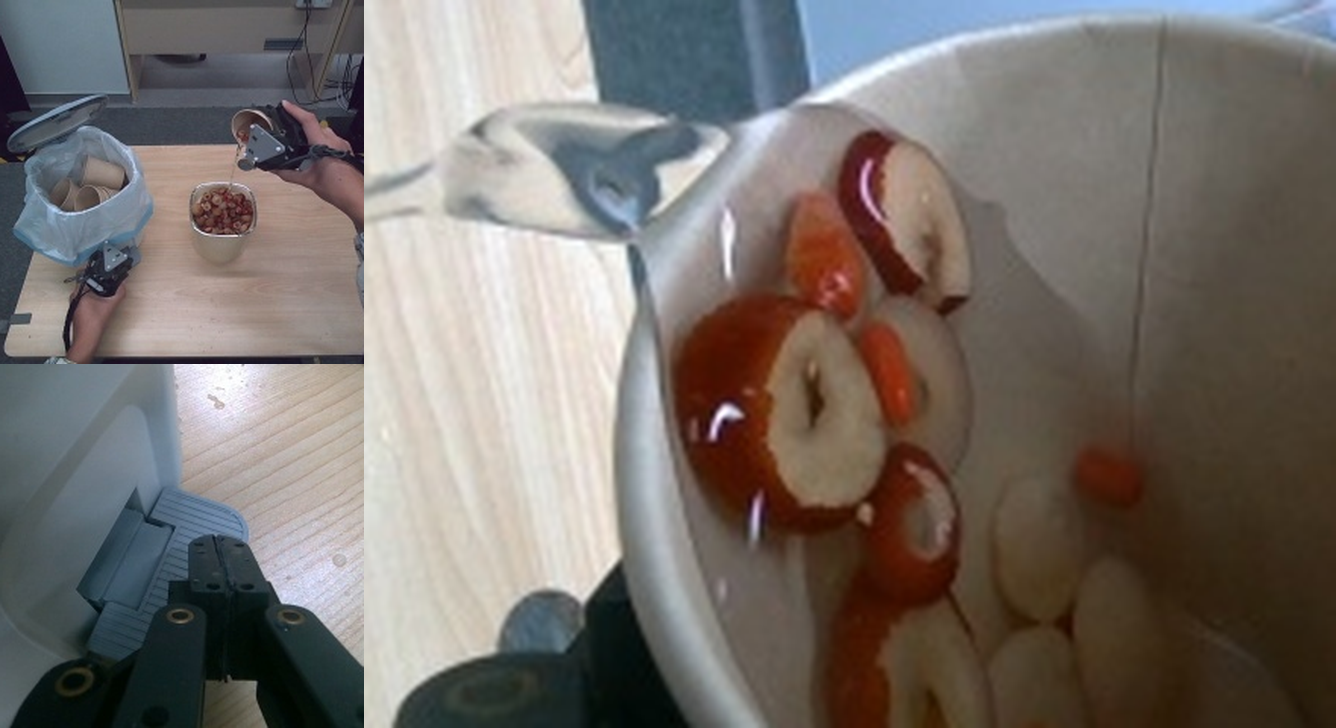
[request] distance point (976, 293) and point (460, 382)
Give it in millimetres. Digits only.
[reply] 344
[request] Please tell me the depth of point (756, 54) as seen from the camera. Give it in millimetres. Digits only.
[reply] 1728
[request] Camera-to-point (550, 541) range? Give it in millimetres. Digits only.
[reply] 448
[request] What's the camera depth reading for point (460, 382)? Give it in millimetres. Digits only.
[reply] 430
[request] How far away from the viewer does point (976, 293) sit? Give it in millimetres. Digits only.
[reply] 129
[request] is the camera less than 210 mm away from point (418, 279)
Write 1 for yes and 0 for no.
[reply] 0
